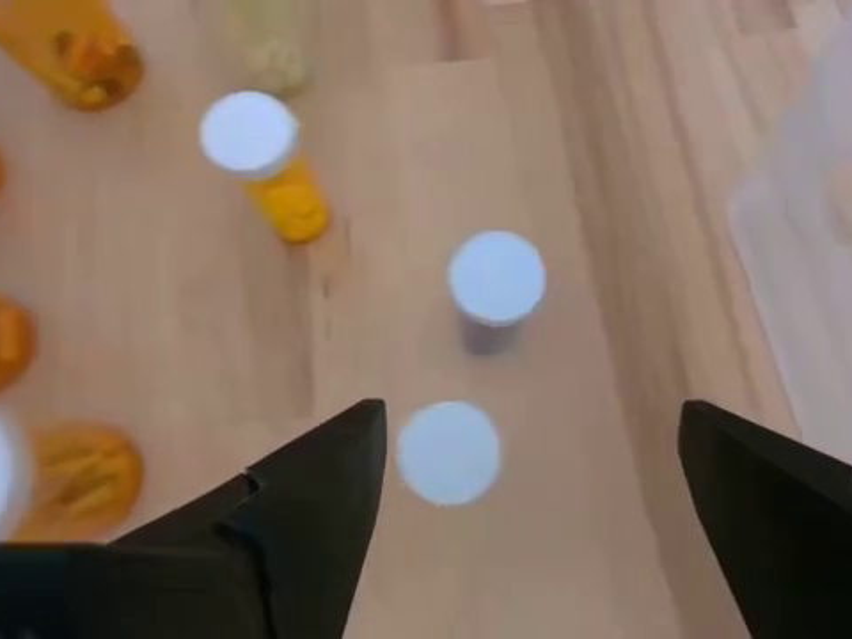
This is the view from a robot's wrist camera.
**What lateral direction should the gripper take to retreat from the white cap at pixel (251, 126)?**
Right

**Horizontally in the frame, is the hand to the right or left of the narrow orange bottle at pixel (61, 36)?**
Right

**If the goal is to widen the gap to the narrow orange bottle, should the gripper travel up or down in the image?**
Down

